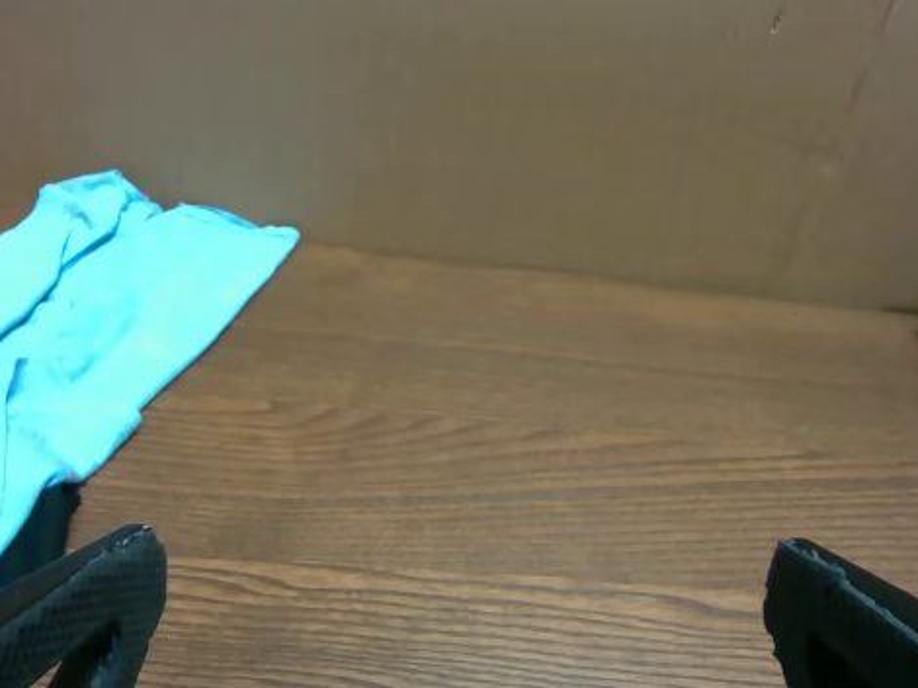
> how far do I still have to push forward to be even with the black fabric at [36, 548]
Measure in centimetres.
13.1 cm.
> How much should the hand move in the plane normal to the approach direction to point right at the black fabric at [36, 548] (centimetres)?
It's 18.6 cm left and 12.8 cm down in the gripper's frame.
